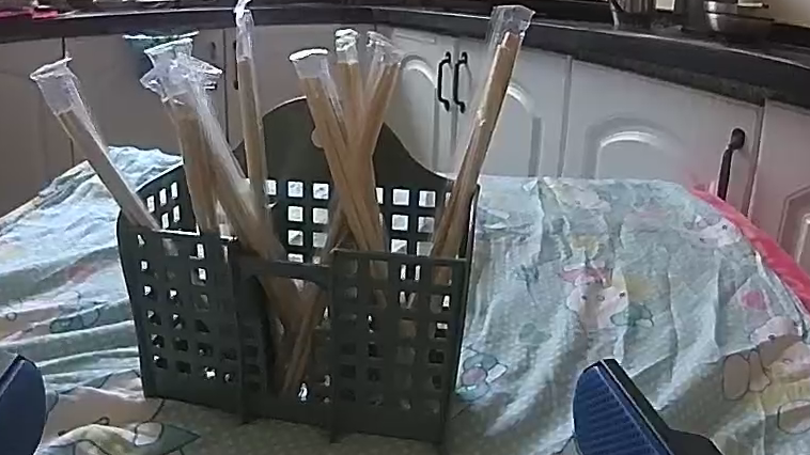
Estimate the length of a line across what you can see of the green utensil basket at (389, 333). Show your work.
True size: about 15.8 cm
Edges: (271, 417), (310, 134)
Apparent size = sqrt((310 - 271)^2 + (417 - 134)^2) = 286 px
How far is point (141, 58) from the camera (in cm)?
157.1
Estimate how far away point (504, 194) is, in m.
0.69
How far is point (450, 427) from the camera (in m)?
0.33
